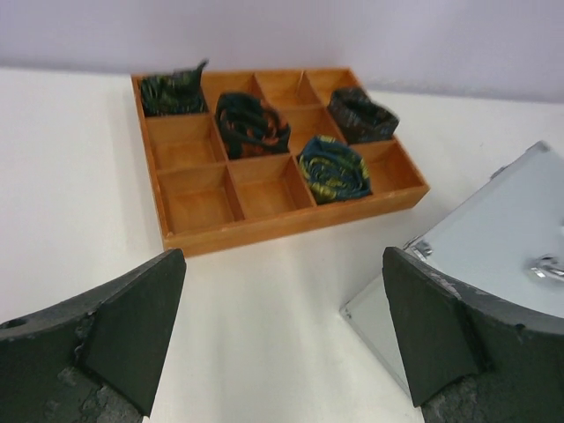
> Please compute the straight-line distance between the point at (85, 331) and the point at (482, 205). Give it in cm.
roughly 31 cm
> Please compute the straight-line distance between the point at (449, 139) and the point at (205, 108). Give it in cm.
roughly 43 cm
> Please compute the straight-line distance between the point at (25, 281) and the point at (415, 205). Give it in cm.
roughly 48 cm
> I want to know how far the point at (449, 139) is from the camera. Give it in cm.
roughly 61 cm
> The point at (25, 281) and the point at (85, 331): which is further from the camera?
the point at (25, 281)
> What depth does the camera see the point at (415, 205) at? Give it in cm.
roughly 50 cm
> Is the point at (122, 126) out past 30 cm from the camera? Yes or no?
yes
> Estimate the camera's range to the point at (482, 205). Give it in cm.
roughly 30 cm
